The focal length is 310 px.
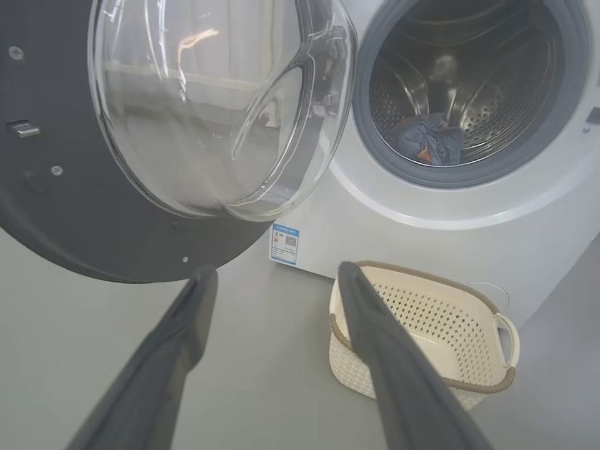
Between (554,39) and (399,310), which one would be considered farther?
(399,310)

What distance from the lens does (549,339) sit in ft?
2.192

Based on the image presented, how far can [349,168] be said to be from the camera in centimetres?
58.0

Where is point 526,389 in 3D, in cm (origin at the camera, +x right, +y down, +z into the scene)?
(41.5, 30.3, 56.1)

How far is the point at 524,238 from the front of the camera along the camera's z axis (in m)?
0.532

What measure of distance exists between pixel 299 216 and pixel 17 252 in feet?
2.355

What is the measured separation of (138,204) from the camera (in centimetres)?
26.4

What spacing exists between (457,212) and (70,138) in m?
0.578

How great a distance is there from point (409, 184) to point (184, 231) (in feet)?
1.356

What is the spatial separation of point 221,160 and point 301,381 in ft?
1.391

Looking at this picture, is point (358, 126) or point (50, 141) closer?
point (50, 141)

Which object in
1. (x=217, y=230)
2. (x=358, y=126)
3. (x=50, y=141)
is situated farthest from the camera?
(x=358, y=126)

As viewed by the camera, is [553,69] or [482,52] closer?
[553,69]

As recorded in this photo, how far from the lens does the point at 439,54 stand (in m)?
0.713

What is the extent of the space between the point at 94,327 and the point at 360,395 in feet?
1.685

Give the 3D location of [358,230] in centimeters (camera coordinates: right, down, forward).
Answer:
(12.0, 1.3, 63.0)

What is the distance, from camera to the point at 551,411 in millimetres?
529

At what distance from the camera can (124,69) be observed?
0.205 m

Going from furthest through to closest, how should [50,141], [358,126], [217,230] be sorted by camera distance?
1. [358,126]
2. [217,230]
3. [50,141]

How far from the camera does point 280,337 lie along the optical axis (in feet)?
1.970

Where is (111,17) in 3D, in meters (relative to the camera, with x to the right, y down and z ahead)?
(-0.130, -0.143, 0.194)

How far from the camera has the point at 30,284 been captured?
636 mm

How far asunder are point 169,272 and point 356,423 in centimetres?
38.3
